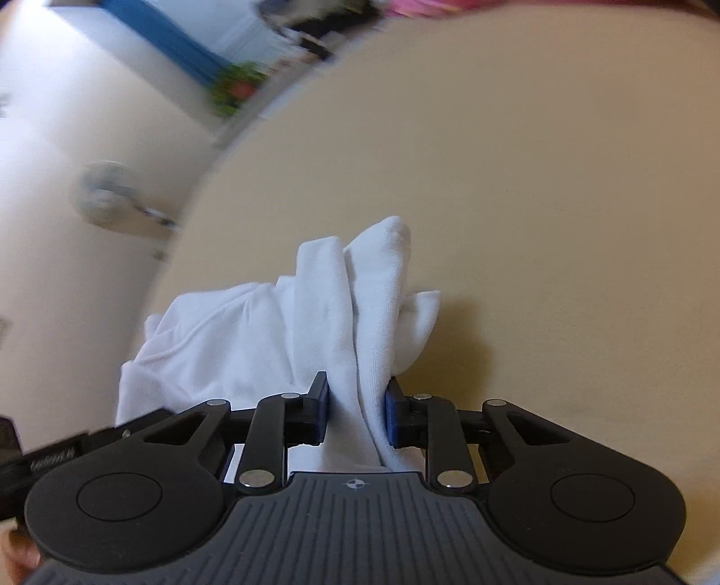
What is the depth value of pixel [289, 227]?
About 0.501 meters

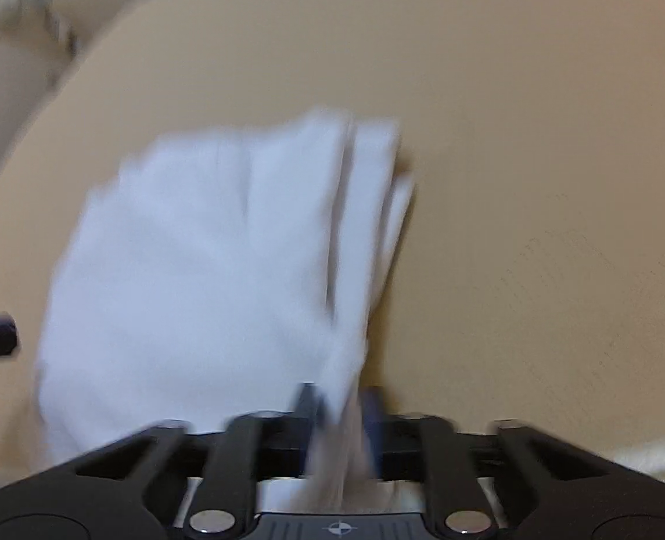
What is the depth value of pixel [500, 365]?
About 0.197 meters

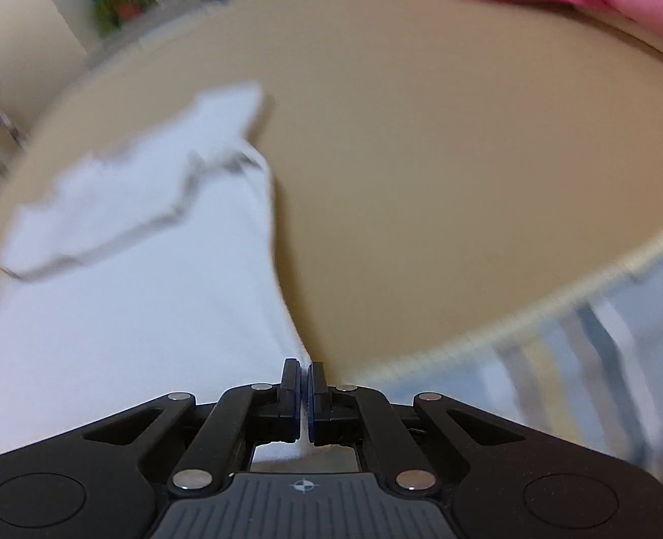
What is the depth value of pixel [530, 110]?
About 0.360 meters

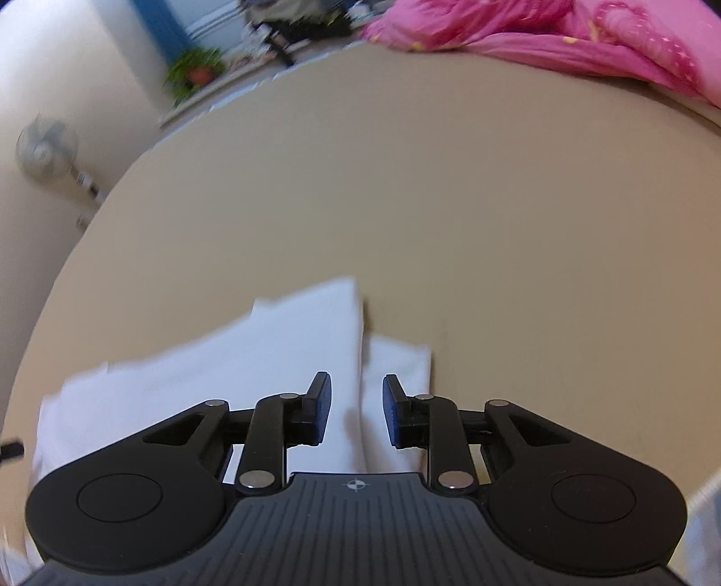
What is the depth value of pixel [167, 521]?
About 0.041 meters

